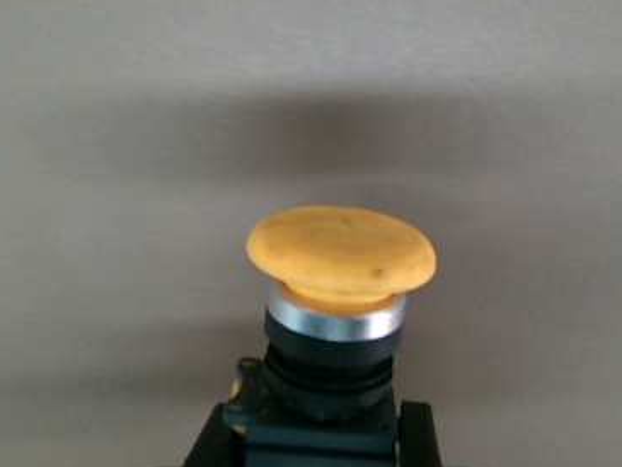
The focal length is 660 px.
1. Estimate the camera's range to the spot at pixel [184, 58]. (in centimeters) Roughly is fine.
22 cm, roughly.
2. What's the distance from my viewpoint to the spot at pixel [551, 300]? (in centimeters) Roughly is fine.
Estimated at 23 cm.
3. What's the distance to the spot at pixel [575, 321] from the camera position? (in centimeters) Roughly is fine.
23 cm, roughly.
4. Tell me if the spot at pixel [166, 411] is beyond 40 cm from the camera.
Nope
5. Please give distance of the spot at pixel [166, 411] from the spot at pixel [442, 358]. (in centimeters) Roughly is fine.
It comes to 10 cm.
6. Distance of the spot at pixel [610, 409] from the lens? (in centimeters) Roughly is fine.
Its depth is about 24 cm.
